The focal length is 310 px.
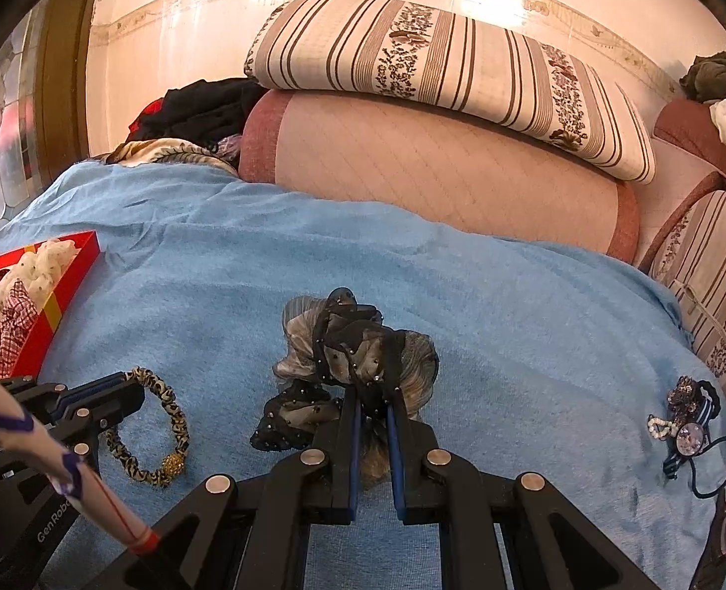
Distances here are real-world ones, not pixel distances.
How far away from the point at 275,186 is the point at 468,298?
359mm

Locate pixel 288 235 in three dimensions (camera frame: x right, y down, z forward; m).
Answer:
(-0.080, -0.064, 0.315)

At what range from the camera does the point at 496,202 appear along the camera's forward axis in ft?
1.465

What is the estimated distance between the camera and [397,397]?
104mm

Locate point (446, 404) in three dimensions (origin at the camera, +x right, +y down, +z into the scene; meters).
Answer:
(0.057, 0.074, 0.193)

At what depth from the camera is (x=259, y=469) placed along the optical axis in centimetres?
14.3

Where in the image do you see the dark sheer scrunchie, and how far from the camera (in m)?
[345, 362], 0.116 m

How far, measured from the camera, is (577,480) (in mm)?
145

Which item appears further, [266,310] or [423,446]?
[266,310]

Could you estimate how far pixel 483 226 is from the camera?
0.466 meters

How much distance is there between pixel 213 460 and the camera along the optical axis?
0.141 meters

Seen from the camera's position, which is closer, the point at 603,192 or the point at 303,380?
the point at 303,380

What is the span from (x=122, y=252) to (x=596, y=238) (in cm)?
72.4

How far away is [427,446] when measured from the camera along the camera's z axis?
79 millimetres

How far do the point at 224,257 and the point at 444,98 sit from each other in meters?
0.364

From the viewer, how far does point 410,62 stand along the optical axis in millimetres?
345

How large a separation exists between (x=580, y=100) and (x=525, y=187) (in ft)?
0.667

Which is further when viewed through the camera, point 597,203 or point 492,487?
point 597,203
